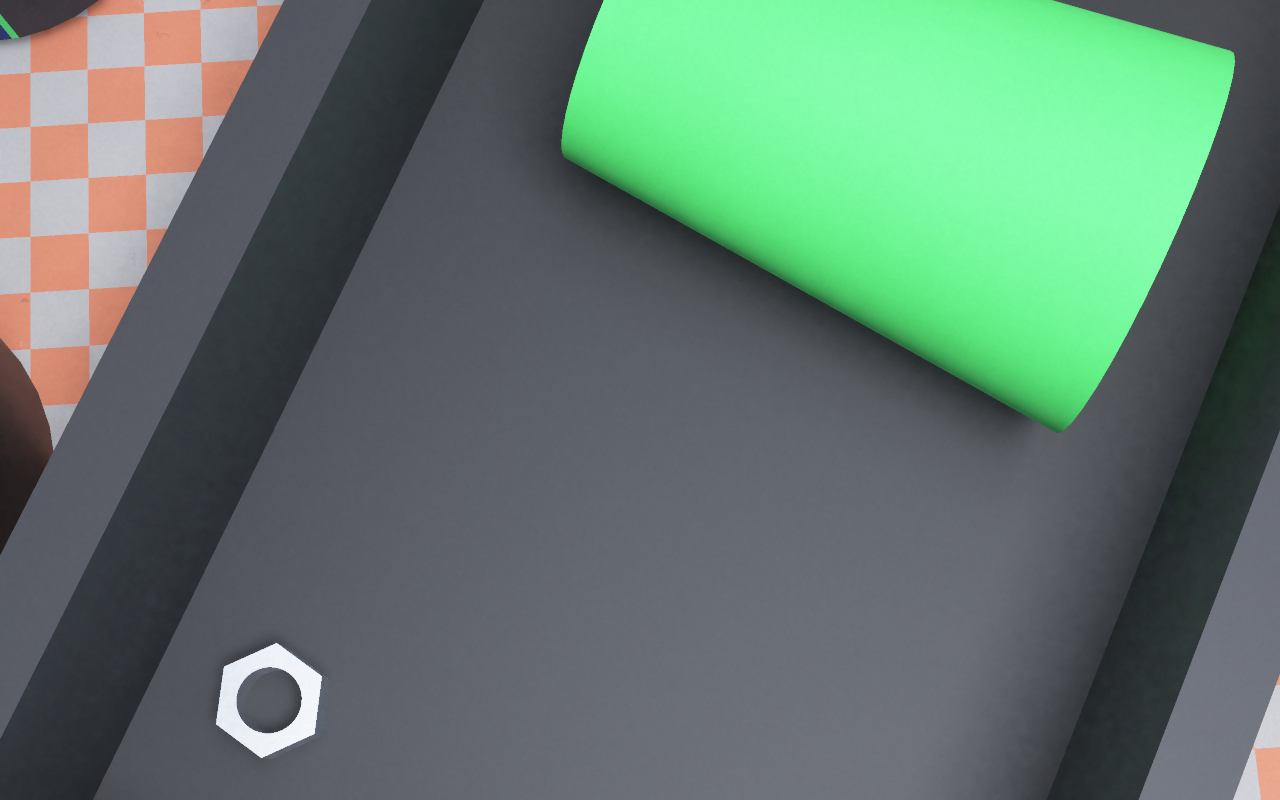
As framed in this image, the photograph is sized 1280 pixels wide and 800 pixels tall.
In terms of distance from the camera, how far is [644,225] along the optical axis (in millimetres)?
407

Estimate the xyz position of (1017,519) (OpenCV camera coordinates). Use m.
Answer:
(0.077, 0.024, 0.394)

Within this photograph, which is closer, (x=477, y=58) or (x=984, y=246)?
(x=984, y=246)

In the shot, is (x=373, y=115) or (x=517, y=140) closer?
(x=373, y=115)

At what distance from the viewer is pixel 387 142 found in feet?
1.278

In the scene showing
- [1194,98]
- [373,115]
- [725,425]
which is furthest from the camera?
[725,425]

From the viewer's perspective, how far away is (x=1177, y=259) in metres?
0.405

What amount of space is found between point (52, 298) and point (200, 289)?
9.1cm

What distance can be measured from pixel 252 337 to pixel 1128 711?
172mm

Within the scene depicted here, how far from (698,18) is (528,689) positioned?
137 millimetres

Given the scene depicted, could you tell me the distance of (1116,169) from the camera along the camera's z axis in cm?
33.0

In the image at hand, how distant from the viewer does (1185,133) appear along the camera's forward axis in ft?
1.085

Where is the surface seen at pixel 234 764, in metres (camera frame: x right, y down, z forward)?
(-0.080, 0.072, 0.384)

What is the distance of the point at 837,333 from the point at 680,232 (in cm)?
3.9

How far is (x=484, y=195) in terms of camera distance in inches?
16.06

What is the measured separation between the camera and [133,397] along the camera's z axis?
1.068ft

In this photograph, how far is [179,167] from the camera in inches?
16.23
